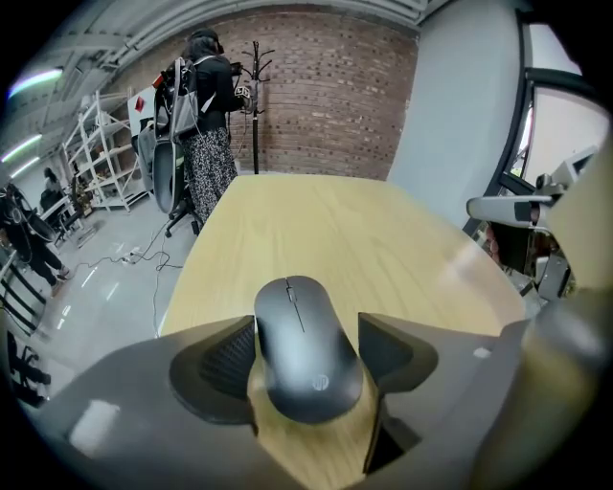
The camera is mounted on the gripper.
Tell me if the dark grey mouse at column 307, row 349 is farther away than the spot at column 373, row 183. Answer yes or no.
Answer:
no
Taking 10 centimeters as the threshold, is the spot at column 317, row 333 beyond it from the camera? Answer yes or no.
Answer:
no
Is the spot at column 395, row 124 in front of the spot at column 387, row 236, as seen from the camera? Answer yes or no.
Answer:
no
Distance, the dark grey mouse at column 307, row 349 to the spot at column 387, row 236?
Answer:
~22.1 centimeters
Can you tell me which is farther away, the spot at column 255, row 184 or the spot at column 382, row 246?
Answer:
the spot at column 255, row 184
Please tell me the depth of the spot at column 376, row 251 as seen from the camera.
Answer:
~19.6 centimeters
Find the distance between the spot at column 382, row 246 and the spot at column 395, row 124.
Answer:
~192.1 centimeters
